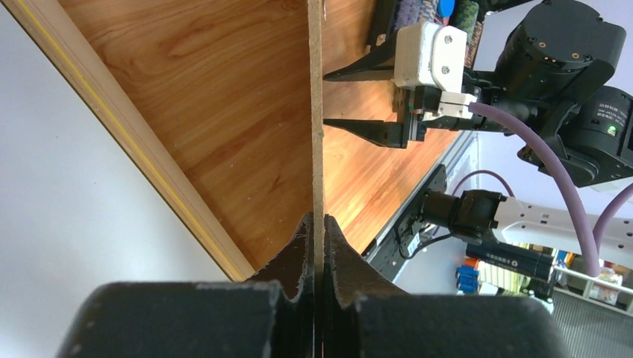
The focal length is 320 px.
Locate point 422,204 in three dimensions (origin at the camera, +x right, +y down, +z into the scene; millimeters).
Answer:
(191, 43, 618)

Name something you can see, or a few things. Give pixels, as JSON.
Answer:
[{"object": "brown backing board", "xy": [316, 112]}]

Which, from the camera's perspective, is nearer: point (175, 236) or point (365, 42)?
point (175, 236)

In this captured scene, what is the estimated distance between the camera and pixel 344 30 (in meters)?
0.380

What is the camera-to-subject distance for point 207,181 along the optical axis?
0.945 feet

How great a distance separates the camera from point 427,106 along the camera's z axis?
0.739ft

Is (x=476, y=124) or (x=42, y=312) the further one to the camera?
(x=476, y=124)

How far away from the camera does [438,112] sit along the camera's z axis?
0.224 meters

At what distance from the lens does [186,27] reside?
247mm

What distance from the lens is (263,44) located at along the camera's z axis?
0.992 feet

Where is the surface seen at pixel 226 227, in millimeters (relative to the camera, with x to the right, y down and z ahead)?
(-93, 44, 312)

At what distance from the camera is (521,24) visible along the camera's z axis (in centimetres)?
23.0

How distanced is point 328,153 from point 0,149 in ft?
0.957

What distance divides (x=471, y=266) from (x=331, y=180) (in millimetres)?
681

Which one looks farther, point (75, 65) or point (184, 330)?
point (75, 65)

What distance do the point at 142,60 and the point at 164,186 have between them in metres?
0.093

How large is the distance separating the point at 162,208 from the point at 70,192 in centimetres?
6.3

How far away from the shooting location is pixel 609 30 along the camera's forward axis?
0.223 metres
